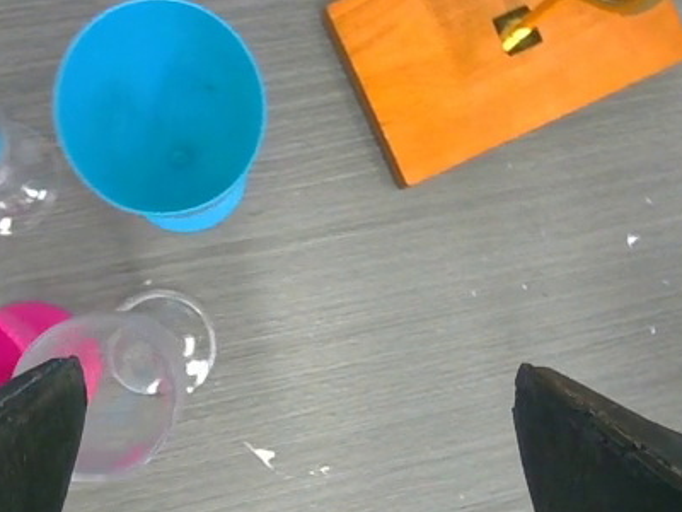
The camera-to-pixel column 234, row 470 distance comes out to 0.442 m.
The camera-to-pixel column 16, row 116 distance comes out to 0.429 m.
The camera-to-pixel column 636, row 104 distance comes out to 0.500 m.
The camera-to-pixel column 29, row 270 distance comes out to 0.426 m.
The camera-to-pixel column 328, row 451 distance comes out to 0.453 m.
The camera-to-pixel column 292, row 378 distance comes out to 0.451 m.
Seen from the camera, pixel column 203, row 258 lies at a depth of 0.445 m.
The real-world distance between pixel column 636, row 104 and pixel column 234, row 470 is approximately 0.353 m.
